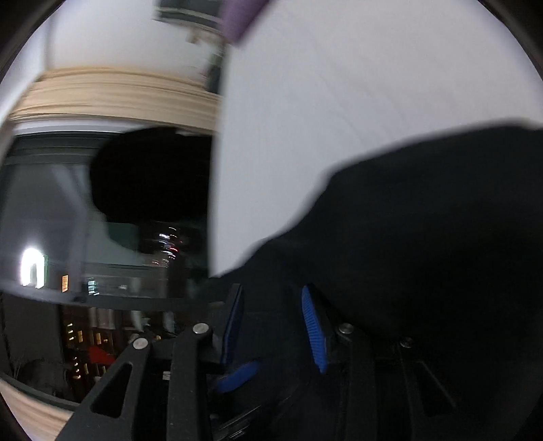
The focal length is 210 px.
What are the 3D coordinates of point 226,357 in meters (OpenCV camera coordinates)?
(-0.017, 0.045, 0.067)

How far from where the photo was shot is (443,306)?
0.061 meters

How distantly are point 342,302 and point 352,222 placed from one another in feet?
0.135

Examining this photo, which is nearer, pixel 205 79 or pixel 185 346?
pixel 185 346

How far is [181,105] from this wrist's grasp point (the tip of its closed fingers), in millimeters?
1455

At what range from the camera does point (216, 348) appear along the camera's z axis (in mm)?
70

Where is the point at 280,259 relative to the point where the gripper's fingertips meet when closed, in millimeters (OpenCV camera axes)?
(5, -20, 20)

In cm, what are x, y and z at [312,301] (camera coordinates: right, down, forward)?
(2.1, 3.3, 10.2)

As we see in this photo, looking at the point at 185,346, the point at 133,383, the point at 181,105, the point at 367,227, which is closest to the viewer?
the point at 133,383

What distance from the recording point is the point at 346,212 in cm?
10.4

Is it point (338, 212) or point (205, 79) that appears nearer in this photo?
point (338, 212)

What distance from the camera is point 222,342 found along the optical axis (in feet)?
0.239

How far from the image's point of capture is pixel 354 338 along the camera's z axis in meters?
0.071

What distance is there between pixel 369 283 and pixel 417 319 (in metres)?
0.030

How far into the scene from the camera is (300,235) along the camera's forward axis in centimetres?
13.4

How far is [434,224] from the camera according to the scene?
0.065 m

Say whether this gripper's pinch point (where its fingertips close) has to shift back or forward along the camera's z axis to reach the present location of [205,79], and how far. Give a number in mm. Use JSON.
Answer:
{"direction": "forward", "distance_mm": 1059}

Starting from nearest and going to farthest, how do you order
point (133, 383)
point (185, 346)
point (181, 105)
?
1. point (133, 383)
2. point (185, 346)
3. point (181, 105)

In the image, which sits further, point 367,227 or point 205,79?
point 205,79

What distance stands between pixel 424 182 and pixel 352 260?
5.0 cm

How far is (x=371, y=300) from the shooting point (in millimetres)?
87

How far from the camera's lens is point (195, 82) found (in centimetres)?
118.7

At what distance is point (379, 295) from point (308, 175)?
10.0cm

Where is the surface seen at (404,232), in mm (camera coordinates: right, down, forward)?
(56, -1, 75)

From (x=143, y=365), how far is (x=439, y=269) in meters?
0.116

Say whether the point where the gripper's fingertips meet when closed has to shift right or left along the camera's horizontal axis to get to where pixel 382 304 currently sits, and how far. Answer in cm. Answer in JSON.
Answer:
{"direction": "right", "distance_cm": 5.0}
